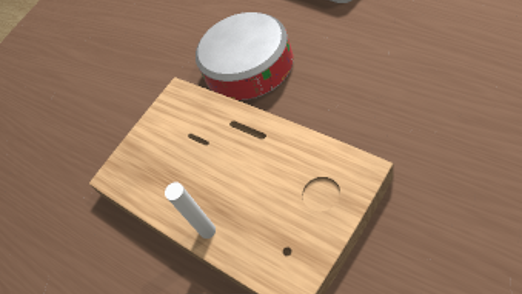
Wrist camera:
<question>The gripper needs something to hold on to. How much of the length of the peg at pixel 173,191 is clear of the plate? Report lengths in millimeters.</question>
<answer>Around 61 mm.</answer>
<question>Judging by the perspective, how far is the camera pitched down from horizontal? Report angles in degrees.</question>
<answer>Around 54 deg.</answer>
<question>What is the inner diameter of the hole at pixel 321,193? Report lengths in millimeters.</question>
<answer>Around 27 mm.</answer>
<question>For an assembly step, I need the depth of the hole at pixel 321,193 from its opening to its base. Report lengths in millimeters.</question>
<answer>Around 3 mm.</answer>
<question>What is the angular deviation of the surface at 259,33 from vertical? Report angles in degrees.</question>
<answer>Around 90 deg.</answer>
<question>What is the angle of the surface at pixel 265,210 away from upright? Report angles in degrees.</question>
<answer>Around 90 deg.</answer>
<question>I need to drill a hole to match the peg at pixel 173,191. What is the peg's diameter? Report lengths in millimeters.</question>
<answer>Around 12 mm.</answer>
